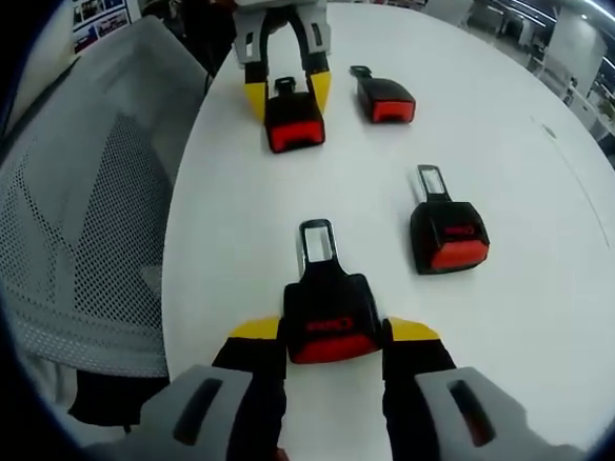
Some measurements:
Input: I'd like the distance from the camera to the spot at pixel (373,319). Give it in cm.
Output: Around 11.0 centimetres.
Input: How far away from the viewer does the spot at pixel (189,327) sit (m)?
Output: Around 0.133 metres.
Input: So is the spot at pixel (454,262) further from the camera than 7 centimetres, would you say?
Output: Yep.
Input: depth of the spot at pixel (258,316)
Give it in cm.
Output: Around 13.6 centimetres.
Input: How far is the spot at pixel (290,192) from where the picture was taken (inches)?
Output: Around 7.1 inches.
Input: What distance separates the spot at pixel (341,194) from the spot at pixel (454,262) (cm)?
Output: Around 10.1 centimetres.
